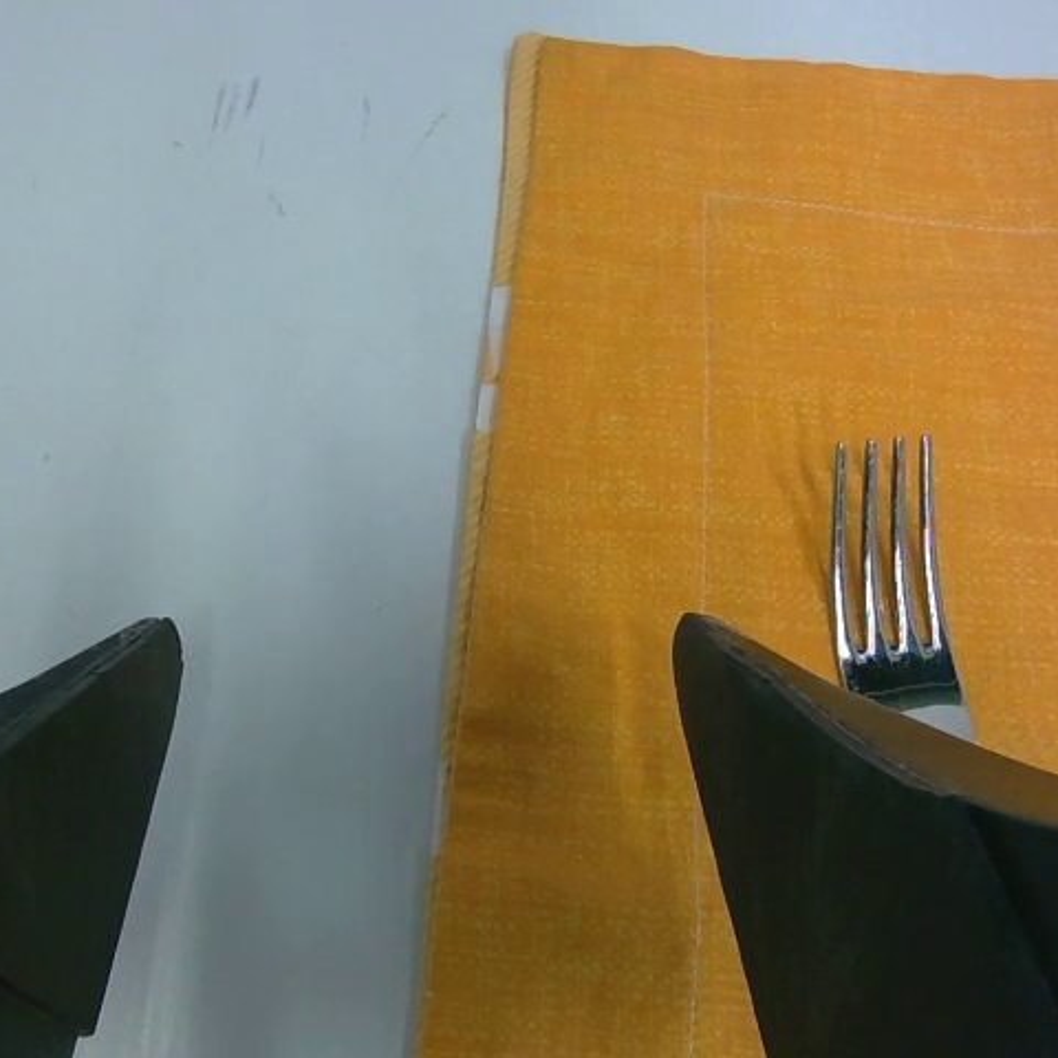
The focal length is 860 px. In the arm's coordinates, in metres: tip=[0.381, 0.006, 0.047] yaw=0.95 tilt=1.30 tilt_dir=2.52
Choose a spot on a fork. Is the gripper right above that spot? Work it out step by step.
Fork: at (907, 673)
Where the gripper would land: (422, 683)
Error right in the picture ≈ 0.098 m
Error up in the picture ≈ 0.002 m
Picture right, in the arm's axes = (cos(yaw), sin(yaw)) = (cos(0.95), sin(0.95)) = (0.582, 0.813)
Picture up, in the arm's axes = (-sin(yaw), cos(yaw)) = (-0.813, 0.582)
Move = error right × picture right + error up × picture up = 0.098 × (0.582, 0.813) + 0.002 × (-0.813, 0.582) = (0.055, 0.081) m
Target = tip + move = (0.381, 0.006) + (0.055, 0.081) = (0.436, 0.087) m
Length of the move = √(0.055² + 0.081²) = 0.098 m
Lined up (within 0.02 m)? 0.098 ≥ 0.02, so no
